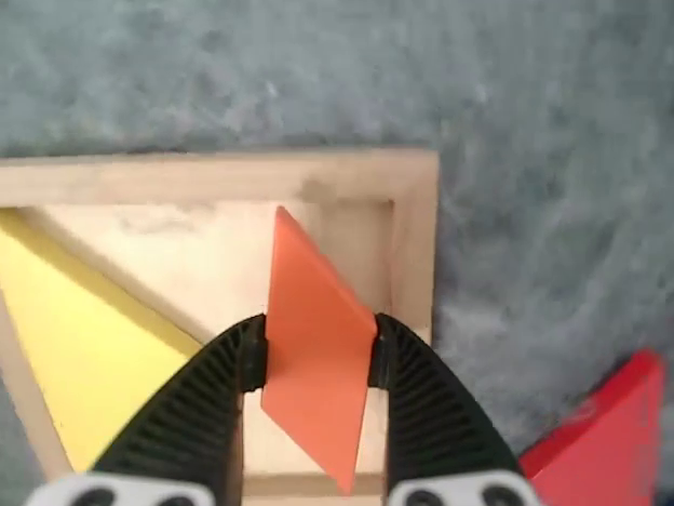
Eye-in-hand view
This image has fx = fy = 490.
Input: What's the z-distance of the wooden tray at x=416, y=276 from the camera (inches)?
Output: 4.9
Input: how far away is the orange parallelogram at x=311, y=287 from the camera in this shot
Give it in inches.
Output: 4.4
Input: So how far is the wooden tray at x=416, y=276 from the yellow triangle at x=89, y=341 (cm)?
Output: 8.9
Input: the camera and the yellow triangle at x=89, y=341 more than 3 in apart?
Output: yes
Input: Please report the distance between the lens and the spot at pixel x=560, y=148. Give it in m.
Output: 0.117
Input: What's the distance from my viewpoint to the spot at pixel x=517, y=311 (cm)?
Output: 13.6
